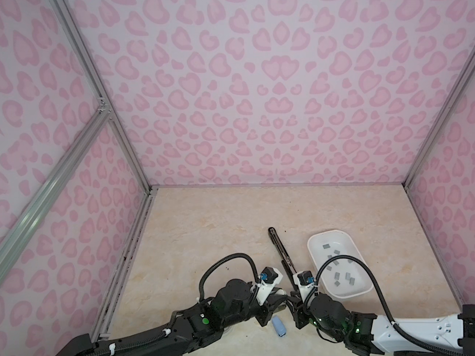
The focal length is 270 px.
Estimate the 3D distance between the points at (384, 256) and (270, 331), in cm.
49.5
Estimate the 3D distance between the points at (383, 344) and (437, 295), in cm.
47.2
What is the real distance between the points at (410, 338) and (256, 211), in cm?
74.3
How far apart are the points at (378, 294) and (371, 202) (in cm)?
63.7
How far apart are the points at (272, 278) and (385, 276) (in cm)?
51.0
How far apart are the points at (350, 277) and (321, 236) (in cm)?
16.9
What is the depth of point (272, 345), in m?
0.813
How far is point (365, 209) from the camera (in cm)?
115.0
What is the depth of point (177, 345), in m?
0.537
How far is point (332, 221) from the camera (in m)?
1.107
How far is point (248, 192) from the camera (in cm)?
121.1
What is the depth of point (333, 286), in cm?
93.1
